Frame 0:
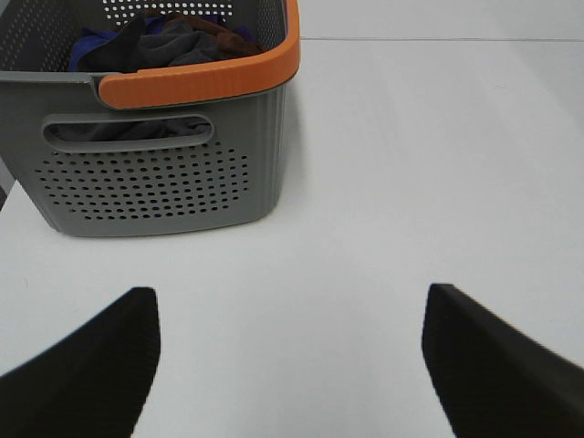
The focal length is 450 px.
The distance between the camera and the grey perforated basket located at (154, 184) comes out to 38.0cm.
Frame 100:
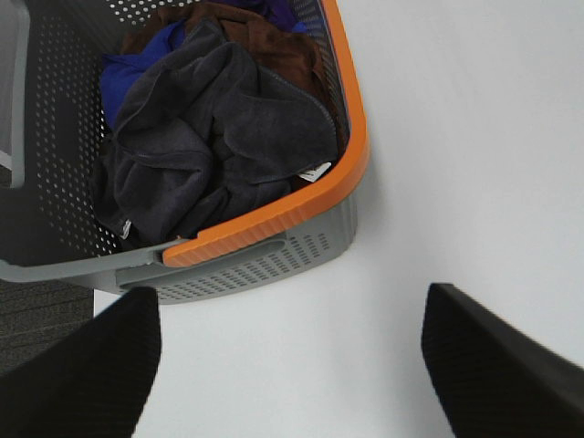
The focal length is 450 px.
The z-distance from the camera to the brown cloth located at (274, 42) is 44.7cm.
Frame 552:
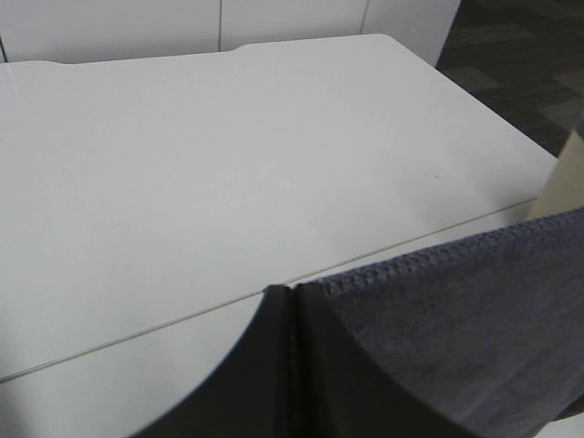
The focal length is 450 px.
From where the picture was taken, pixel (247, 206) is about 62.3cm away.
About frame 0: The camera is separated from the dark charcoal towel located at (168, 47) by 51.6cm.
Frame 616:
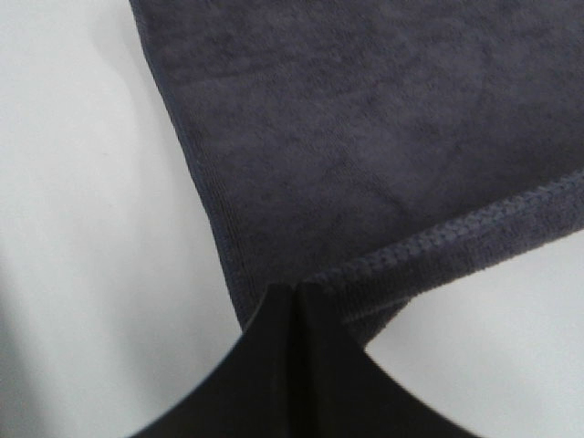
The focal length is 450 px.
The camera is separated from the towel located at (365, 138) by 21.6cm.
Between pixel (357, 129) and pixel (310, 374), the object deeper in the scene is pixel (357, 129).
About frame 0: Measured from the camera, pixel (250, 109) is 33.7cm away.
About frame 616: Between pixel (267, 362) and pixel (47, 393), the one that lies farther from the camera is pixel (47, 393).
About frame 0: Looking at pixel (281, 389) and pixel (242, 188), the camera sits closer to pixel (281, 389).
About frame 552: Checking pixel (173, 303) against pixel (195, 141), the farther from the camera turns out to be pixel (195, 141).
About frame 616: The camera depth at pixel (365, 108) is 22.5cm.
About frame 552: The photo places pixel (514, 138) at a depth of 85.5cm.
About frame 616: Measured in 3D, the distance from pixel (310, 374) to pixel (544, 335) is 16.6cm.
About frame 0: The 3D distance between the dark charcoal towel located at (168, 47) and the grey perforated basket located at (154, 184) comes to 21.2cm.
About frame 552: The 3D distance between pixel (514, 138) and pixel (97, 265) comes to 75.2cm.
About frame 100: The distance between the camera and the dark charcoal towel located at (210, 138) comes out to 44.0cm.
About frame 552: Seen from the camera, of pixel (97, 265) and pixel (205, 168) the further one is pixel (205, 168).
